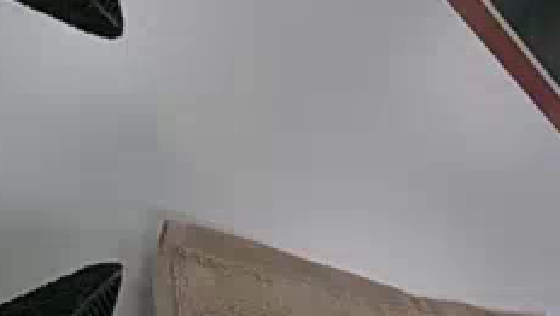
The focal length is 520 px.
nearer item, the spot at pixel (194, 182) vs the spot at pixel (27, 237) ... spot at pixel (27, 237)
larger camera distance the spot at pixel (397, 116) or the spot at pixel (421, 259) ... spot at pixel (397, 116)
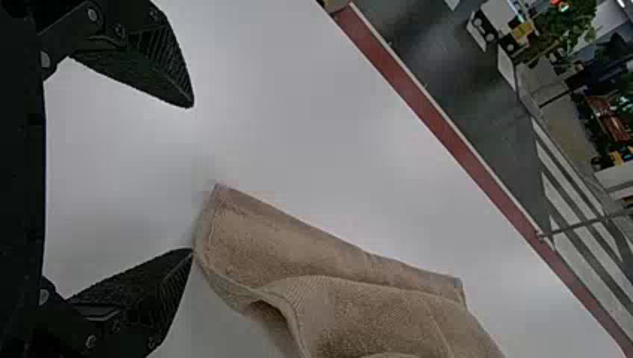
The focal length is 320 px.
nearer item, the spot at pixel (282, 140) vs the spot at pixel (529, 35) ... spot at pixel (282, 140)
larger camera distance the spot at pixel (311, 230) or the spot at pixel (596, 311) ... spot at pixel (596, 311)
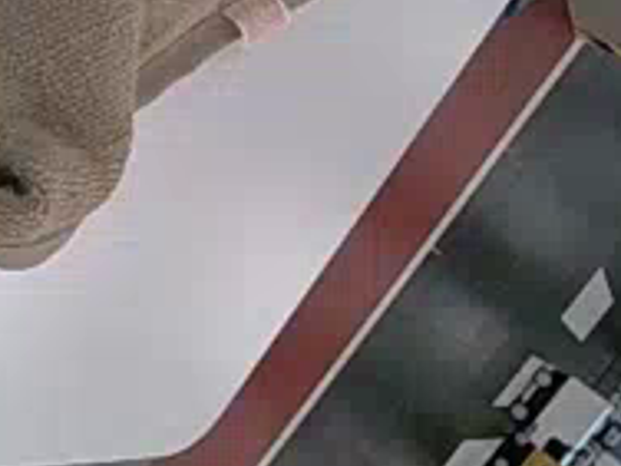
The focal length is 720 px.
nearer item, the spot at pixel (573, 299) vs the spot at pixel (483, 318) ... spot at pixel (483, 318)
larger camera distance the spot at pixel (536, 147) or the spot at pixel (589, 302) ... spot at pixel (589, 302)
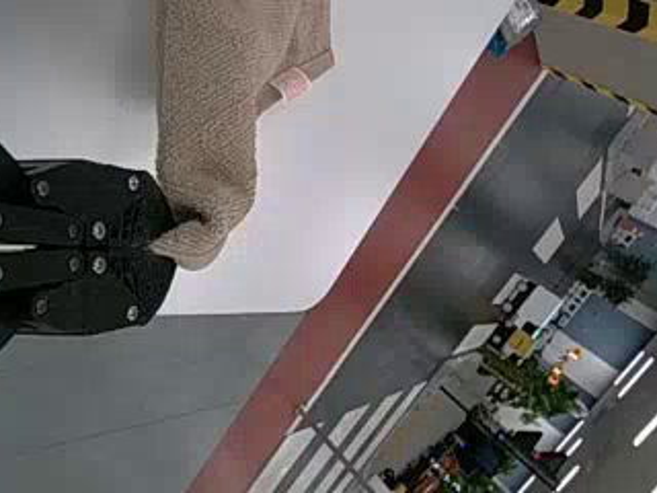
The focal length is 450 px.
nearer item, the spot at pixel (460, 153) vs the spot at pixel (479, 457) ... spot at pixel (460, 153)
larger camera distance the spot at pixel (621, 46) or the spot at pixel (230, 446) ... spot at pixel (230, 446)
